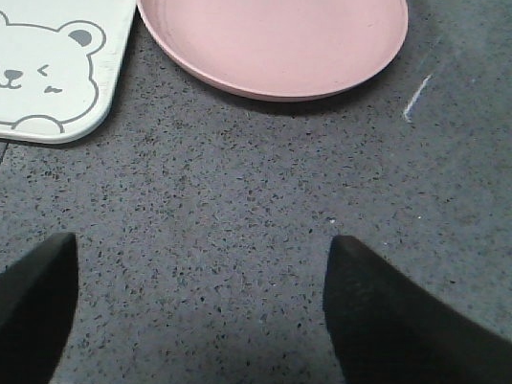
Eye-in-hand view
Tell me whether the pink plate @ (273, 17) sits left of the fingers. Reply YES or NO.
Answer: NO.
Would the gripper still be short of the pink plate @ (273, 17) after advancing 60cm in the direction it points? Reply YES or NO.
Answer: NO.
